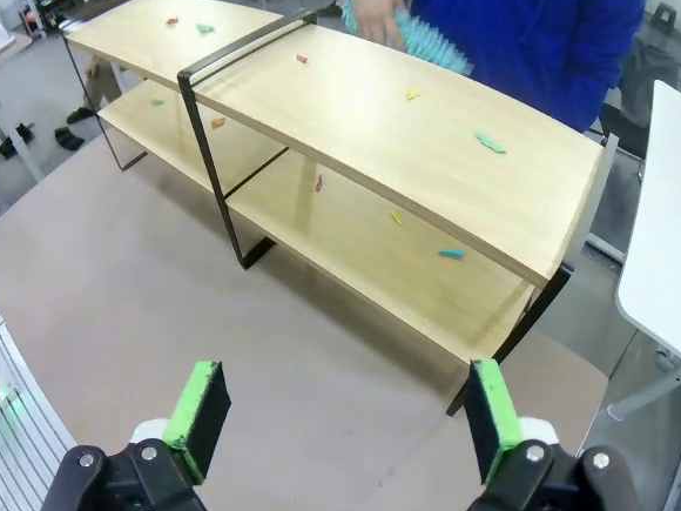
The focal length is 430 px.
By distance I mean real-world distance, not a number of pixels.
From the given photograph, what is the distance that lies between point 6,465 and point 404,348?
2.680 feet

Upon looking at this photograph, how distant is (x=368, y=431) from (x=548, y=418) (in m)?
0.265

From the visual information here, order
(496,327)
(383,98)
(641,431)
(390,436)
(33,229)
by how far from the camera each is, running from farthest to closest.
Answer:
(641,431)
(33,229)
(390,436)
(496,327)
(383,98)

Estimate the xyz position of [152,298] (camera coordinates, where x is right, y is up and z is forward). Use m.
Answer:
(-0.313, -0.072, 0.658)

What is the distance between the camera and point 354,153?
0.345m

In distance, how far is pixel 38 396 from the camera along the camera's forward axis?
0.685 m

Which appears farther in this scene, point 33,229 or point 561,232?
point 33,229

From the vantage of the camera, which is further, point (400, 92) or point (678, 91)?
point (678, 91)

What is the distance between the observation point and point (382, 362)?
1.953 ft

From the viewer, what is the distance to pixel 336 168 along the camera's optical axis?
1.141 feet

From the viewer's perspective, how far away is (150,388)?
569 mm

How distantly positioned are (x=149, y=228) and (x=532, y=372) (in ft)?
2.314

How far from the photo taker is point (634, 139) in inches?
65.28

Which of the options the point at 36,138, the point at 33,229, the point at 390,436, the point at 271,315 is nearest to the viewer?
the point at 390,436

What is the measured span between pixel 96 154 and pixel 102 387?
0.587m

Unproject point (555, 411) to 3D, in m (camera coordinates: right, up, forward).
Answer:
(0.317, -0.227, 0.539)

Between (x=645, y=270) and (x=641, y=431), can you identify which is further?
(x=641, y=431)

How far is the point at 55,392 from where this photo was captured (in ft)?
1.817

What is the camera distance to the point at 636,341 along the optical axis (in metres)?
1.532

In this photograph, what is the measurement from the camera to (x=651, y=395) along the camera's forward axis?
108.5cm

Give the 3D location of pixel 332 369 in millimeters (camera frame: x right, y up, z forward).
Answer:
(-10, -162, 590)

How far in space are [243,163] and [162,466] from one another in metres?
0.564

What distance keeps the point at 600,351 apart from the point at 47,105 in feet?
12.205
